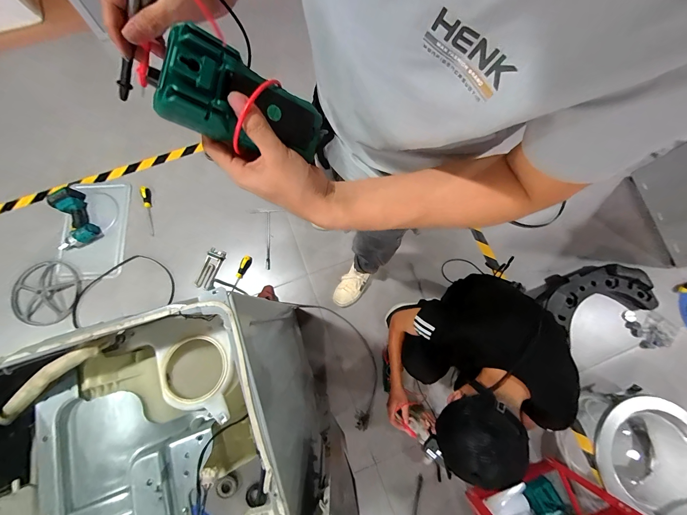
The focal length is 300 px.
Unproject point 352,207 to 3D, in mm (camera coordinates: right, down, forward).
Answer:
(9, -49, 293)

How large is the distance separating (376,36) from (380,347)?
3.830 feet

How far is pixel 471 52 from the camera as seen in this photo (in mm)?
182

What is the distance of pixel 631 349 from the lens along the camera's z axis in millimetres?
1246

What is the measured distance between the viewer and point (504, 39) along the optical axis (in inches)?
6.51

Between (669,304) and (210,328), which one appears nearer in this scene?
(210,328)

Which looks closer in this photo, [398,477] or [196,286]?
[398,477]

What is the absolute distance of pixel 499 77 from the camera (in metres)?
0.184

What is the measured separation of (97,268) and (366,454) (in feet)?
4.529

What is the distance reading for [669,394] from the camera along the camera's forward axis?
124.3 centimetres

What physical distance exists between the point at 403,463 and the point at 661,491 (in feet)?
2.963

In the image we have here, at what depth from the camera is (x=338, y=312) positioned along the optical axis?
127.3cm

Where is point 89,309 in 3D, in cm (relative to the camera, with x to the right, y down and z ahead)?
(-106.5, 21.9, 124.8)

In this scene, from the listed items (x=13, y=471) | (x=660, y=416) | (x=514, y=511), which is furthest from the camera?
(x=660, y=416)

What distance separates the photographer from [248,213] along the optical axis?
54.03 inches

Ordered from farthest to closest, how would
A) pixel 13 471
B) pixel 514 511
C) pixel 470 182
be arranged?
pixel 514 511 > pixel 13 471 > pixel 470 182

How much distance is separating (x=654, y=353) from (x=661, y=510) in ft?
1.839

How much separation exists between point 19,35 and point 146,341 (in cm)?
223.5

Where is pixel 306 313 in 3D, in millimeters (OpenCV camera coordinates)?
(-163, 244, 1307)

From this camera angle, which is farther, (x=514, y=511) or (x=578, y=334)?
(x=578, y=334)

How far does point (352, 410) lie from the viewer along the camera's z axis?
3.897 ft

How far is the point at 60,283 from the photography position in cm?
128.2

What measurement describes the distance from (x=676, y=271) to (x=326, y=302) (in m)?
1.554
